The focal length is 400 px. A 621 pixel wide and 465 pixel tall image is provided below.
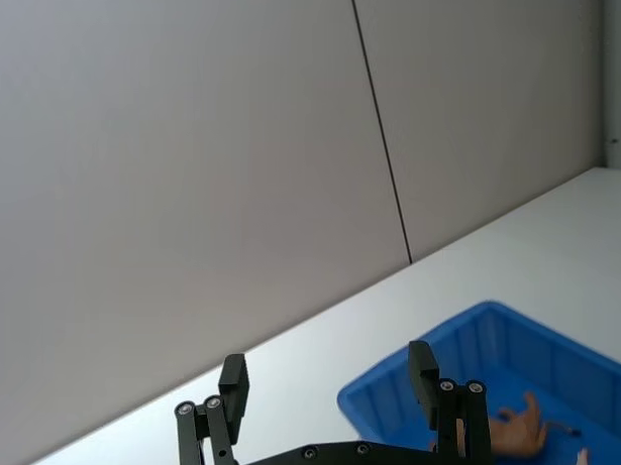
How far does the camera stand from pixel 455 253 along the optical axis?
59.3 cm

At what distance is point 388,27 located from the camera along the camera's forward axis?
0.50 meters

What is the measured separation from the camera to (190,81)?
0.42m

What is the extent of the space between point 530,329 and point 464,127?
13.82 inches

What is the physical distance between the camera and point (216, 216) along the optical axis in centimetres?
46.7

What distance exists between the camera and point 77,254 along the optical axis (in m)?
0.41

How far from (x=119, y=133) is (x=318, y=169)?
230 millimetres

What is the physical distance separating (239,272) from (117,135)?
206 millimetres

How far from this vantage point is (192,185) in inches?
17.59

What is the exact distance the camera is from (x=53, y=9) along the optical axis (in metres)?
0.36

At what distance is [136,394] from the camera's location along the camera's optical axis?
472mm

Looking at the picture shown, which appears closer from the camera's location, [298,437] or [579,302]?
[298,437]

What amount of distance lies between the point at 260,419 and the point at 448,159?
1.423ft

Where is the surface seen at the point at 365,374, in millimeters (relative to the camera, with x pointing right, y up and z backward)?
(45, -116, -326)

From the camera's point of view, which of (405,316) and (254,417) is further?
(405,316)

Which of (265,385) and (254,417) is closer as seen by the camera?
(254,417)

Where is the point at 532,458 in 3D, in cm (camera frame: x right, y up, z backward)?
(16.8, -17.1, -29.8)

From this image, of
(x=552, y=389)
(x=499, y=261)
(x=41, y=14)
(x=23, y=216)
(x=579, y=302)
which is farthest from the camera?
(x=499, y=261)

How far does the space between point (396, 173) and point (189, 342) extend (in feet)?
1.15

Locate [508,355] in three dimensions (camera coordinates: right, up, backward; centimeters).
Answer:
(18.4, -11.5, -36.8)

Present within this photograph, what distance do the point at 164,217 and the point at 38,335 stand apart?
6.86 inches

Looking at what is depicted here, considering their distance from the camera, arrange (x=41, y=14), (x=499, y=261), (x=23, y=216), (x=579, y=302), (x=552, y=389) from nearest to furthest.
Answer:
(x=552, y=389) → (x=41, y=14) → (x=23, y=216) → (x=579, y=302) → (x=499, y=261)

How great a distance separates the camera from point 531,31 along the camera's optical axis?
23.06 inches
